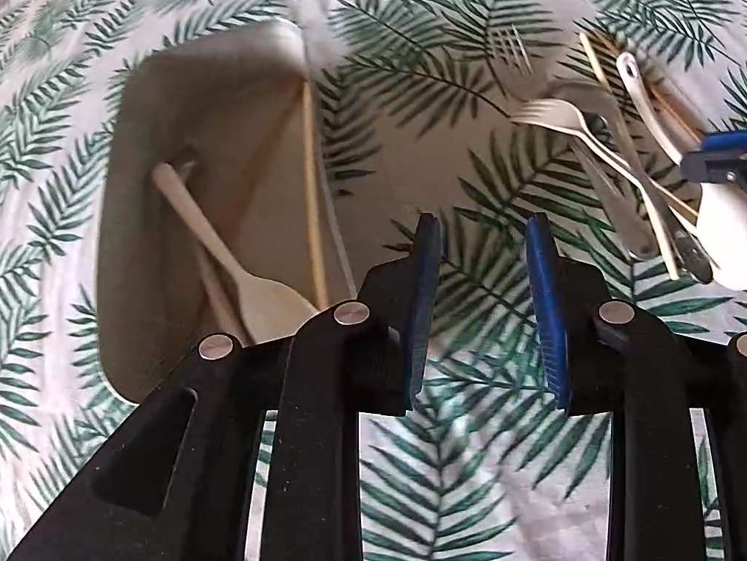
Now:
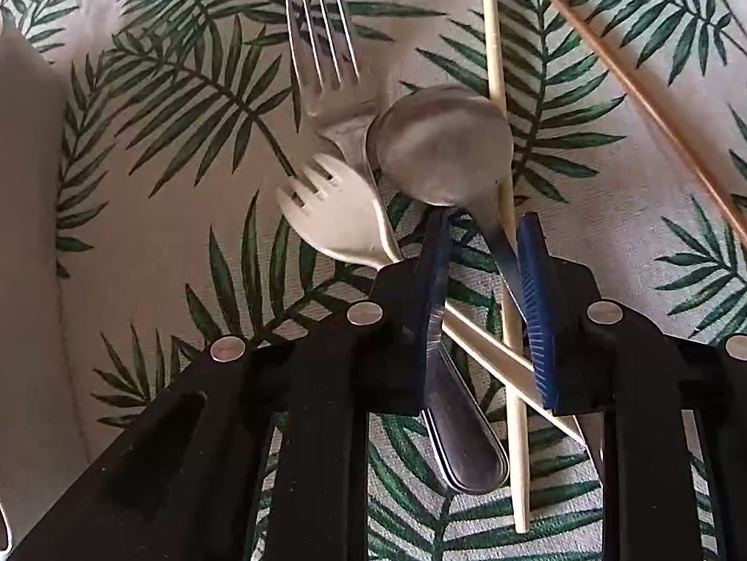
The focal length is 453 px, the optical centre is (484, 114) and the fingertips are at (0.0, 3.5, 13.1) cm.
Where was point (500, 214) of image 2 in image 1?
[618, 126]
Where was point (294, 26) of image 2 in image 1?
[484, 51]
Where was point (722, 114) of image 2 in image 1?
[716, 84]
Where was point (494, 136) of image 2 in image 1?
[606, 95]
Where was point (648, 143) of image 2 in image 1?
[682, 99]
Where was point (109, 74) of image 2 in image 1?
[355, 78]
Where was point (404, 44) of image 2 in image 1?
[549, 59]
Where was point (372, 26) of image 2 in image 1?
[530, 51]
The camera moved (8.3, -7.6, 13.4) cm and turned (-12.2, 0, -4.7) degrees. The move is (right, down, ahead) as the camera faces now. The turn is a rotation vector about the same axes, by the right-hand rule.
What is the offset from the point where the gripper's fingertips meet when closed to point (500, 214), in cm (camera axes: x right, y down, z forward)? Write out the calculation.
Match in image 1: (618, 126)
Lens distortion: small
Corrected for the turn = (618, 126) rotated by (12.2, 0, 4.7) degrees = (623, 40)
Parallax in y = 40 - 214 = -174 px
Pixels from centre = 40 - 114 = -74 px
Depth = (focal length · move down - pixels from centre · move ahead) / parallax = (453 · (-7.6) - (-74) · 13.4) / (-174) = (-3442.8 - (-991.6)) / (-174) = -2451.2 / (-174) = 14.1 cm
Right of the camera = (x - centre x) · depth / focal length = (500 - 484) · 14.1 / 453 = 0.5 cm
Down from the camera = (y - centre y) · depth / focal length = (214 - 114) · 14.1 / 453 = 3.1 cm
From the fingertips = (right, down, depth) - fingertips = (0.5, 3.1, 14.1) - (0.0, 3.5, 13.1) = (0.5, -0.4, 1.0) cm
Between the fingers? maybe
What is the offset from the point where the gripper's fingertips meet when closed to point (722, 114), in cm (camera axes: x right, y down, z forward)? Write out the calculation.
Match in image 1: (716, 84)
Lens distortion: large, but it has little effect on this depth
Corrected for the turn = (716, 84) rotated by (12.2, 0, 4.7) degrees = (729, 5)
Parallax in y = 5 - 114 = -109 px
Pixels from centre = 5 - 114 = -109 px
Depth = (focal length · move down - pixels from centre · move ahead) / parallax = (453 · (-7.6) - (-109) · 13.4) / (-109) = (-3442.8 - (-1460.6)) / (-109) = -1982.2 / (-109) = 18.2 cm
Right of the camera ≈ 10.6 cm
Down from the camera ≈ 0.0 cm
From the fingertips = (right, down, depth) - fingertips = (10.6, 0.0, 18.2) - (0.0, 3.5, 13.1) = (10.6, -3.5, 5.1) cm
Between the fingers? no
